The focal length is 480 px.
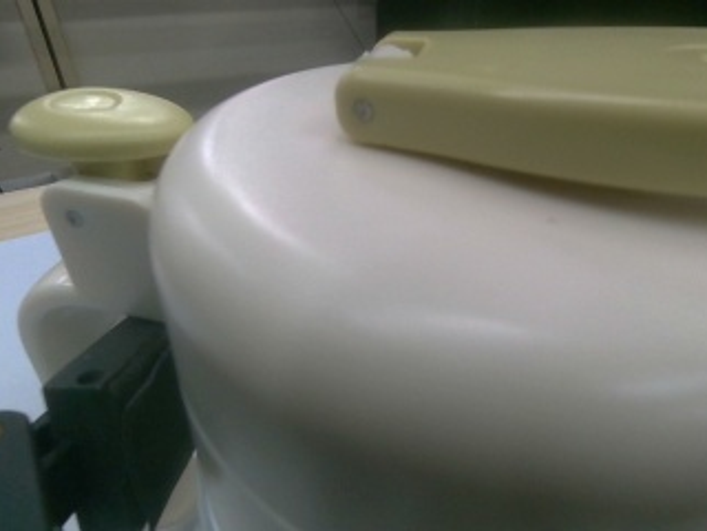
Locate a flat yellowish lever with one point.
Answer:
(615,100)

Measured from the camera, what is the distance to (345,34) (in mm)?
1428

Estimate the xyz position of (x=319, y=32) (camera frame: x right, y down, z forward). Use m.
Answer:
(-0.096, -0.668, 1.384)

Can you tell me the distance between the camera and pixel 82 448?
2.40 inches

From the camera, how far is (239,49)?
130.7 cm

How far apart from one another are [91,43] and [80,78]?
3.32 inches

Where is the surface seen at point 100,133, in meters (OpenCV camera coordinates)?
(-0.034, -0.018, 0.069)

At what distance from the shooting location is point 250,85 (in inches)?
53.78

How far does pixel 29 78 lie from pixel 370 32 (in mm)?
865

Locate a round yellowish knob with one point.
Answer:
[98,122]

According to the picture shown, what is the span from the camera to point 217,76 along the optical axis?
131.4 centimetres

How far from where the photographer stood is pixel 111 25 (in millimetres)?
1149

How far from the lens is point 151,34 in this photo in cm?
119.8

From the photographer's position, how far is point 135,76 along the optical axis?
48.19 inches
